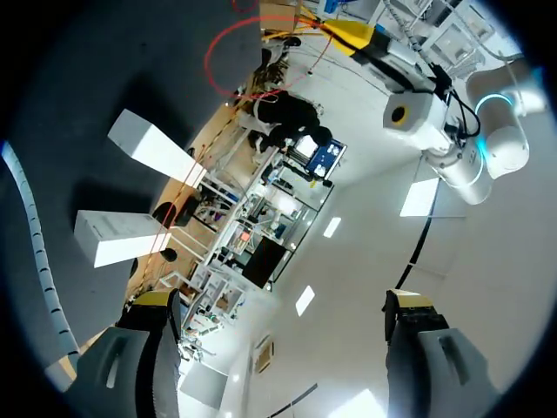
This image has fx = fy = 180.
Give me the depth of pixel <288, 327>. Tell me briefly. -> Roughly 3.35m from the viewpoint.
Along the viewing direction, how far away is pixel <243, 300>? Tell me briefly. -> Close to 4.45m.
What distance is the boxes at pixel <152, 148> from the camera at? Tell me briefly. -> The camera is 0.23m from the boxes at pixel <152, 148>.
